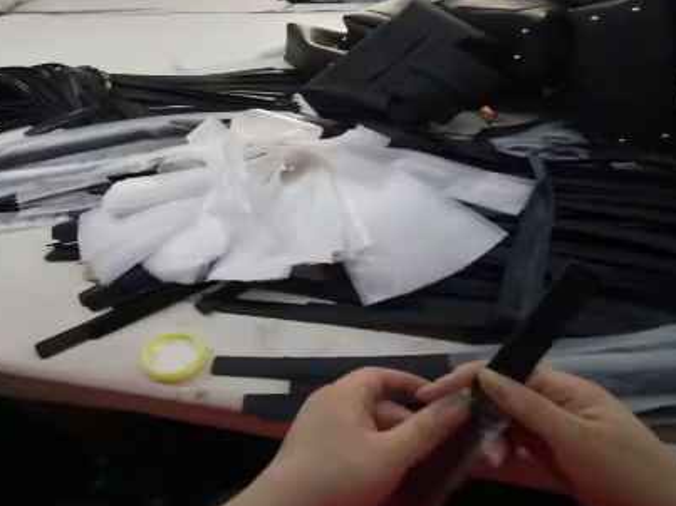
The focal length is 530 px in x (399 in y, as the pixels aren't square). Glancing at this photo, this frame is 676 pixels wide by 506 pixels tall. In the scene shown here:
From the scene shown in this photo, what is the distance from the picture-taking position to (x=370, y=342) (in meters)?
0.545

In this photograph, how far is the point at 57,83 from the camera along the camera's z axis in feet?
2.891

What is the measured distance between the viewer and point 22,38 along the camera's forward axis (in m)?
1.199

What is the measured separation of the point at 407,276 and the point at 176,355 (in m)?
0.241

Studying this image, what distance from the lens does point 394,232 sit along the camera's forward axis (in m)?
0.564

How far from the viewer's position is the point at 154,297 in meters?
0.575

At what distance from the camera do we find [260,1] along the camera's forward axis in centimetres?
133.6

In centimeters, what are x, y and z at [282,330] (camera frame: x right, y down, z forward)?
(-5.7, 9.8, 55.6)

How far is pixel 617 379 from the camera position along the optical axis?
465 millimetres

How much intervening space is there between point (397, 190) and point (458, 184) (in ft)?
0.238

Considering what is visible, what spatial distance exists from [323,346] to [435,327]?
108mm

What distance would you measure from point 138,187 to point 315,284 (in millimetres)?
266

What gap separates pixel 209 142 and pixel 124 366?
338mm

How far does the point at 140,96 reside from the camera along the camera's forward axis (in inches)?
35.20

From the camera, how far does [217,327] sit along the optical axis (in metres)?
0.561

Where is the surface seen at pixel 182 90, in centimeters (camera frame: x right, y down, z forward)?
(-29.0, -39.9, 90.5)

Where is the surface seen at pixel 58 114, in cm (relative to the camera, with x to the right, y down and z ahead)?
(-50.1, -32.0, 84.7)
